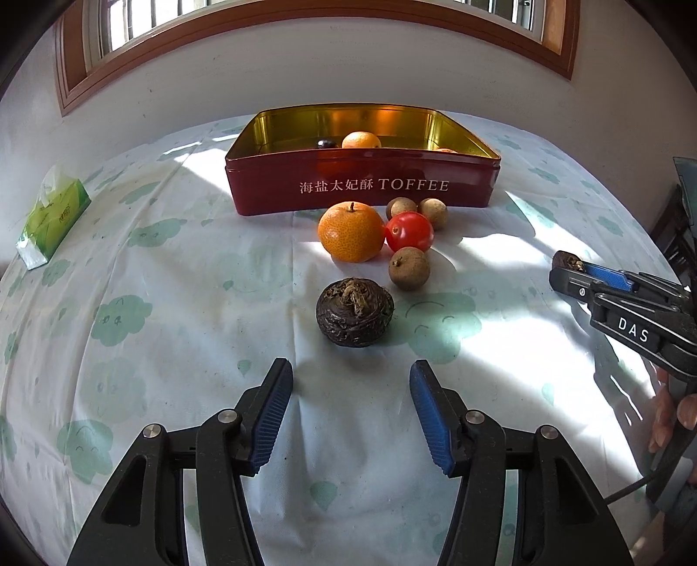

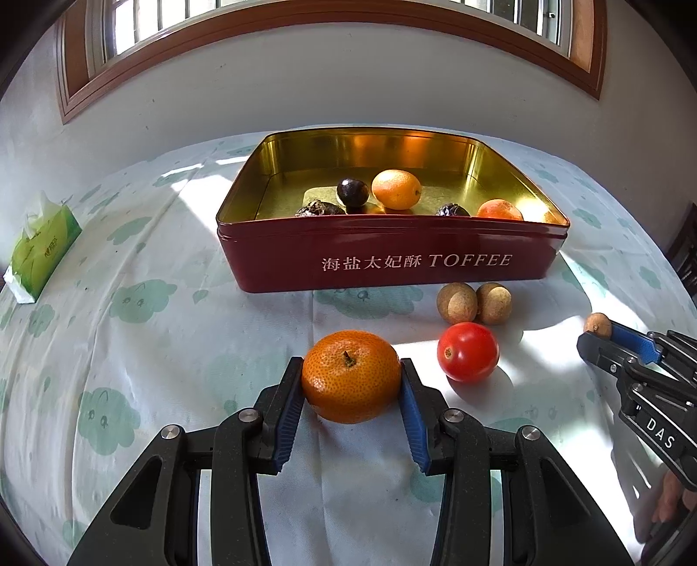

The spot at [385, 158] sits 26.9 centimeters from the camera.
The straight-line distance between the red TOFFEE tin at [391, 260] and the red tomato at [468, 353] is 6.7 centimeters.
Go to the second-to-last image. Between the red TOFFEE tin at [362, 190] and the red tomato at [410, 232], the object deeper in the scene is the red TOFFEE tin.
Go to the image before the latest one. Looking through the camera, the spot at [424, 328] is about 14.3 centimeters away.
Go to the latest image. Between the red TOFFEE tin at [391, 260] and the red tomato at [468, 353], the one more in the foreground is the red tomato.
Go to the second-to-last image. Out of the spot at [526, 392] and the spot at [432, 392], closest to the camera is the spot at [432, 392].
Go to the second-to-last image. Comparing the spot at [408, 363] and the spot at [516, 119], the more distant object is the spot at [516, 119].
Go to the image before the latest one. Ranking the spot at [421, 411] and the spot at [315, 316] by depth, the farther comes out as the spot at [315, 316].
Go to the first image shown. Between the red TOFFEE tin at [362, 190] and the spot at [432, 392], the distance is 16.2 centimeters.
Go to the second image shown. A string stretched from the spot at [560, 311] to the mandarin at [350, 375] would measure 16.5 centimeters.
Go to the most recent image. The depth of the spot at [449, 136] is 24.4 centimeters.
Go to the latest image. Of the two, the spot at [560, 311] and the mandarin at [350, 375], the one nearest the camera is the mandarin at [350, 375].
